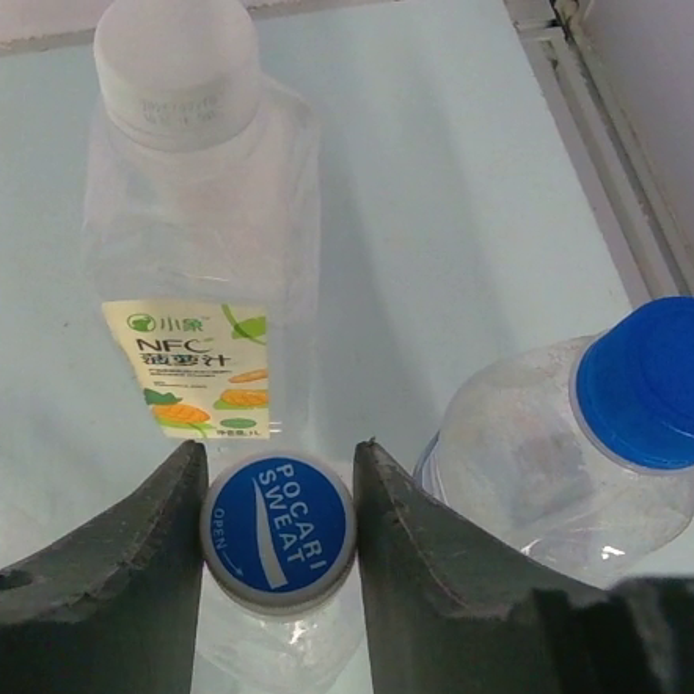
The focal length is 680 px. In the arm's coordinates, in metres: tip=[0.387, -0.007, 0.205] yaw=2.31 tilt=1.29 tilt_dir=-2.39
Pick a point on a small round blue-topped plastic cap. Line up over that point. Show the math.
Small round blue-topped plastic cap: at (275, 518)
Where the gripper would land: (296, 574)
Gap right in the picture ≈ -0.001 m
Gap up in the picture ≈ -0.018 m (measured in the arm's xy plane; from this camera angle, the point appears above the landing spot)
Picture right, in the arm's axes = (cos(yaw), sin(yaw)) = (cos(2.31), sin(2.31)) = (-0.674, 0.739)
Picture up, in the arm's axes = (-sin(yaw), cos(yaw)) = (-0.739, -0.674)
Move = gap right × picture right + gap up × picture up = -0.001 × (-0.674, 0.739) + (-0.018) × (-0.739, -0.674) = (0.014, 0.011) m
Goal = tip + move = (0.387, -0.007) + (0.014, 0.011) = (0.401, 0.004) m
Length of the move = √(0.014² + 0.011²) = 0.018 m
Lined up already (within 0.02 m)? 0.018 < 0.02, so yes
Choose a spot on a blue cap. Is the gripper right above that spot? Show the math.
Blue cap: at (677, 376)
Where the gripper would land: (296, 574)
Gap right in the picture ≈ 0.072 m
Gap up in the picture ≈ 0.005 m
Picture right, in the arm's axes = (cos(yaw), sin(yaw)) = (cos(2.31), sin(2.31)) = (-0.674, 0.739)
Picture up, in the arm's axes = (-sin(yaw), cos(yaw)) = (-0.739, -0.674)
Move = gap right × picture right + gap up × picture up = 0.072 × (-0.674, 0.739) + 0.005 × (-0.739, -0.674) = (-0.052, 0.050) m
Goal = tip + move = (0.387, -0.007) + (-0.052, 0.050) = (0.335, 0.043) m
Length of the move = √((-0.052)² + 0.050²) = 0.072 m
Lined up (within 0.02 m)? 0.072 ≥ 0.02, so no
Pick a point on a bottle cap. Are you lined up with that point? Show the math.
Bottle cap: at (173, 46)
Where the gripper would land: (296, 574)
Gap right in the picture ≈ -0.025 m
Gap up in the picture ≈ 0.089 m
Picture right, in the arm's axes = (cos(yaw), sin(yaw)) = (cos(2.31), sin(2.31)) = (-0.674, 0.739)
Picture up, in the arm's axes = (-sin(yaw), cos(yaw)) = (-0.739, -0.674)
Move = gap right × picture right + gap up × picture up = -0.025 × (-0.674, 0.739) + 0.089 × (-0.739, -0.674) = (-0.049, -0.078) m
Goal = tip + move = (0.387, -0.007) + (-0.049, -0.078) = (0.338, -0.085) m
Length of the move = √((-0.049)² + (-0.078)²) = 0.092 m
Lined up (within 0.02 m)? 0.092 ≥ 0.02, so no
